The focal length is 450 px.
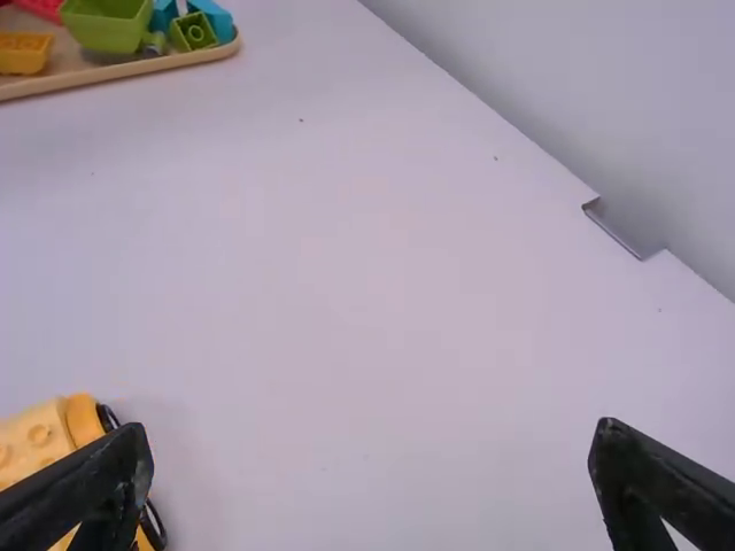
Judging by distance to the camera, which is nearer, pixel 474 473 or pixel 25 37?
pixel 474 473

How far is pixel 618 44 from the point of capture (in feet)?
1.135

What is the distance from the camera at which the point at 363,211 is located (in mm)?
339

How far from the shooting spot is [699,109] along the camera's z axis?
0.317 metres

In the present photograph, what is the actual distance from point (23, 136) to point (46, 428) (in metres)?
0.277

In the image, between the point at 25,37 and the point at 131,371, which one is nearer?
the point at 131,371

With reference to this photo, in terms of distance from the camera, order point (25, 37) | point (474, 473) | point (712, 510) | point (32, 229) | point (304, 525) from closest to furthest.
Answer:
1. point (712, 510)
2. point (304, 525)
3. point (474, 473)
4. point (32, 229)
5. point (25, 37)

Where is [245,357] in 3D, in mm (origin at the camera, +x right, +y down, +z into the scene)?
(-71, 44, 260)

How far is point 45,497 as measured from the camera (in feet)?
0.216

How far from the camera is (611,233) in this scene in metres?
0.354

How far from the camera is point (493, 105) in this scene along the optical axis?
471 millimetres

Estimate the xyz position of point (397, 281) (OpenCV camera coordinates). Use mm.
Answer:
(19, 1, 303)

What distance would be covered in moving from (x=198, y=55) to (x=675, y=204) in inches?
17.33

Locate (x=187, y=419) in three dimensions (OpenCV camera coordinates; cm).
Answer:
(-9.5, 7.3, 23.6)

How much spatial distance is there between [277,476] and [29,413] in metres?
0.113

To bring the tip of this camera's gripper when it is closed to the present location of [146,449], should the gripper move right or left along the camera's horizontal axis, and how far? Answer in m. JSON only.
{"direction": "left", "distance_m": 0.048}

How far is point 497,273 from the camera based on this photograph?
0.317m

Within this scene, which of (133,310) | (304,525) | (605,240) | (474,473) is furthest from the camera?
(605,240)

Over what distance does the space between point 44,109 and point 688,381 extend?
0.524 meters

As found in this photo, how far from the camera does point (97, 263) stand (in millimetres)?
288

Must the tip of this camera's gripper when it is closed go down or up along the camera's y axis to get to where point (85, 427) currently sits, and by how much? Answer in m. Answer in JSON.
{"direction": "down", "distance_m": 0.028}

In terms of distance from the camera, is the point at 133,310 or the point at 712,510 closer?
the point at 712,510

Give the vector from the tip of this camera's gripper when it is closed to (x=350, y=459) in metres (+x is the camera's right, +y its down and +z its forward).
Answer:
(-0.010, 0.057, 0.137)

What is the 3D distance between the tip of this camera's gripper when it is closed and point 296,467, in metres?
0.149

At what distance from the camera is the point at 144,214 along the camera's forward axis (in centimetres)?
31.6

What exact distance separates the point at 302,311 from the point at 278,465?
9.2 cm

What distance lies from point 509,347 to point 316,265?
0.136 metres
